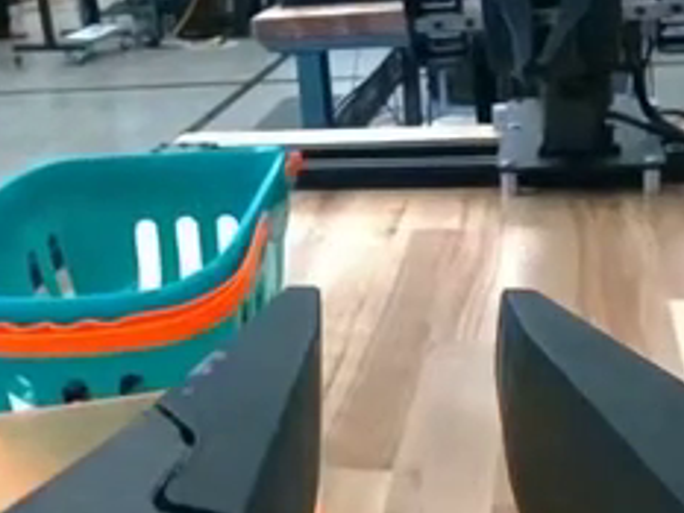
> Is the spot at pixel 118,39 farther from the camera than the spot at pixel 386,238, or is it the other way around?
The spot at pixel 118,39 is the farther one.
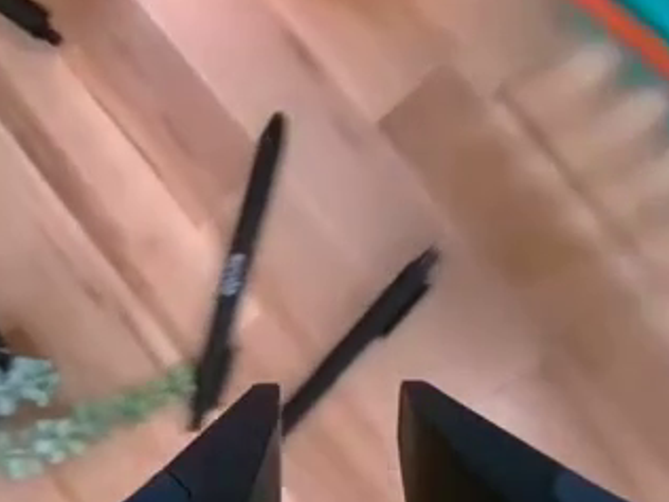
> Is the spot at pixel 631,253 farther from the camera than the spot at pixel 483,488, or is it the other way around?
The spot at pixel 631,253 is the farther one.
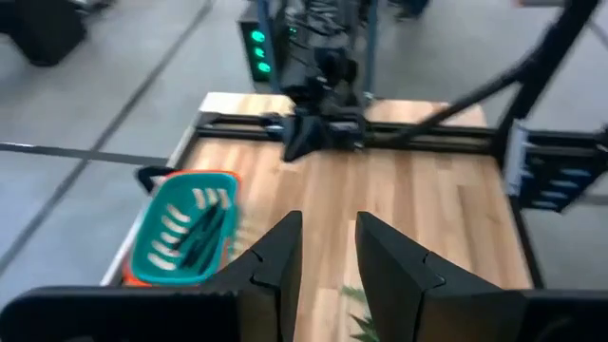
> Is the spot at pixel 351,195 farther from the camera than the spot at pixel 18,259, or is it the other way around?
The spot at pixel 18,259 is the farther one.
